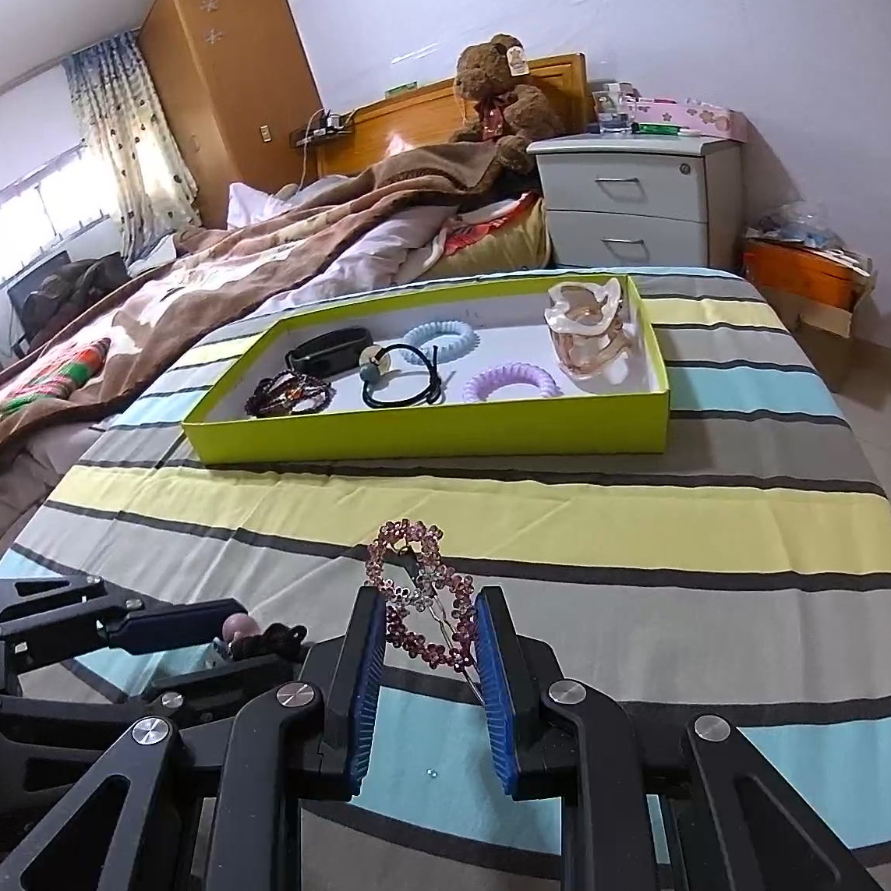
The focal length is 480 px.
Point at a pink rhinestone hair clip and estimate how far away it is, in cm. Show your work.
Position in the image: (400, 537)
Opposite edges: (413, 521), (428, 663)
Size in pixels = √((428 − 413)² + (663 − 521)²) = 143 px
Physical size ≈ 4.2 cm
Depth = focal length × physical size / size in pixels = 480 × 4.2 / 143 = 14.1 cm
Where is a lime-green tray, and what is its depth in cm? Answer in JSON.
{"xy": [613, 421], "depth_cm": 20.0}
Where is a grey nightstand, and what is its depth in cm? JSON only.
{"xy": [625, 199], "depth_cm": 81.0}
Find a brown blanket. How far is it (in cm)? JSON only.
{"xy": [145, 347], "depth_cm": 71.1}
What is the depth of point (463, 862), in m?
0.106
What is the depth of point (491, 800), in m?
0.119
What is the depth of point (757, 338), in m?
0.252
